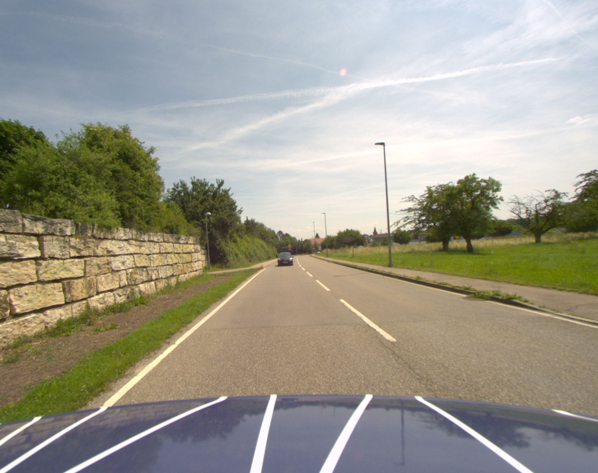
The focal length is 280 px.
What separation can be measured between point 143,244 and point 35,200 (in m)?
4.33

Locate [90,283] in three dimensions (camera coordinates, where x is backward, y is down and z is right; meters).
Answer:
(-6.94, 1.24, -5.56)

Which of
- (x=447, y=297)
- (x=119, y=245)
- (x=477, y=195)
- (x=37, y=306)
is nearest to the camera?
(x=37, y=306)

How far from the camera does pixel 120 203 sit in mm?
9674

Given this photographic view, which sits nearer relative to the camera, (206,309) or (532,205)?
(206,309)

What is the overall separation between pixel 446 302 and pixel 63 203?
10946 mm

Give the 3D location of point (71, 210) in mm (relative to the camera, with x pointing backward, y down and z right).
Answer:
(-7000, -683, -6079)

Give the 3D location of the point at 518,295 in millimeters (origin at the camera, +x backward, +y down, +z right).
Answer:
(-8509, 1696, 6114)

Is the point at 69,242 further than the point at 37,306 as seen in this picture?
Yes

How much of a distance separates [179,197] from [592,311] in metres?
28.0

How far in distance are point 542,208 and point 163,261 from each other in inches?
1655

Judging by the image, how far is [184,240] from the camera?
1480cm

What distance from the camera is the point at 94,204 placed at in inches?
312

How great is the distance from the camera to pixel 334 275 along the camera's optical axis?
18.2 m

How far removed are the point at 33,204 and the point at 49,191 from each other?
578mm

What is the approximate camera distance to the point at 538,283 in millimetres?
9327

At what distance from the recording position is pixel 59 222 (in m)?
6.58

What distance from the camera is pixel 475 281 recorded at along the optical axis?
1122 cm

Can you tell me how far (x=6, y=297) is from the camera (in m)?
4.74

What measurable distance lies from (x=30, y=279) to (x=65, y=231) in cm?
151

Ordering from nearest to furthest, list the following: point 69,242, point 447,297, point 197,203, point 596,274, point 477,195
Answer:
point 69,242 < point 447,297 < point 596,274 < point 197,203 < point 477,195

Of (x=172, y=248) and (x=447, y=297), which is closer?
(x=447, y=297)

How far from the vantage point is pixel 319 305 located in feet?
28.1
